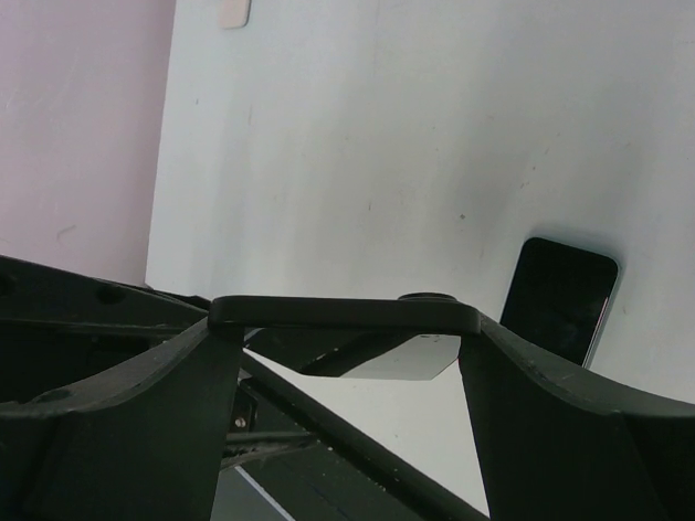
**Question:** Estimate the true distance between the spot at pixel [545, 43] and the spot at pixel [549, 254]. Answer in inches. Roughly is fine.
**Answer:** 6 inches.

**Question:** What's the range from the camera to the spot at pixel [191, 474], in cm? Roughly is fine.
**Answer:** 10 centimetres.

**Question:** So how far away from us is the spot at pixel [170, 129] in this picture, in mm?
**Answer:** 717 millimetres.

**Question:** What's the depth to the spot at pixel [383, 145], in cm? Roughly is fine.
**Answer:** 44 centimetres.

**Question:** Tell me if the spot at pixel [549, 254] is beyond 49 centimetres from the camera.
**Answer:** No.

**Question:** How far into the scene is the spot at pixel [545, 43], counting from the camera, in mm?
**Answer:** 332 millimetres.

